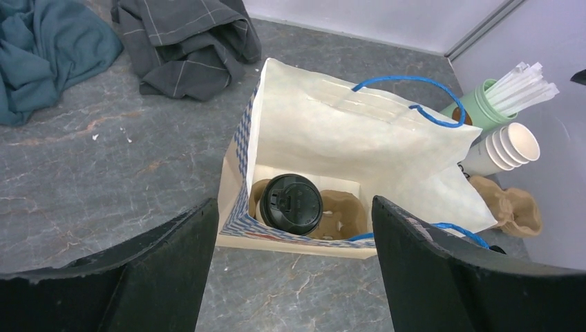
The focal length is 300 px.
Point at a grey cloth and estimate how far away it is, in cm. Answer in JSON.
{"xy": [190, 38], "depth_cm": 50.4}
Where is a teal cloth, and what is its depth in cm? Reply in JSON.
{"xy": [59, 44], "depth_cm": 45.5}
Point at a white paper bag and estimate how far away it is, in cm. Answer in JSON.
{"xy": [341, 136], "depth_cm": 41.6}
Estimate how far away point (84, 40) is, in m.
0.482
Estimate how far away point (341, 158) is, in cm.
48.0
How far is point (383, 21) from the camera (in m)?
0.793
